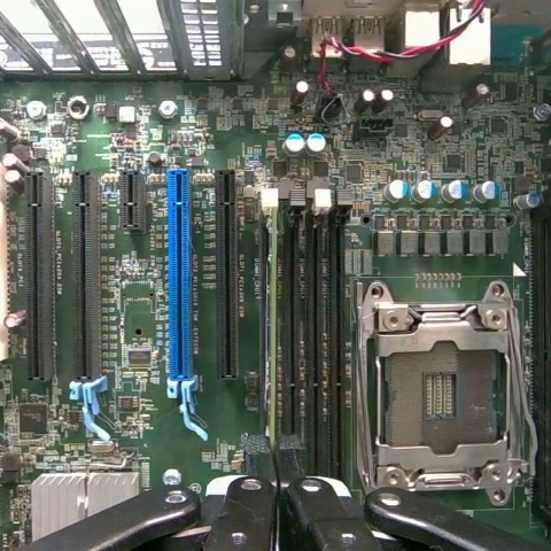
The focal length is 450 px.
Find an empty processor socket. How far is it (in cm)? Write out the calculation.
Pixel: (439, 389)
Opposite edges: (441, 303), (441, 489)
Size in pixels = 489 - 303 = 186 px
Physical size ≈ 8.4 cm
Depth = focal length × physical size / size in pixels = 450 × 8.4 / 186 = 20.3 cm
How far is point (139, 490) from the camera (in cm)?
20.3
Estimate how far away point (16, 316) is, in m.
0.193
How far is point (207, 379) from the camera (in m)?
0.204
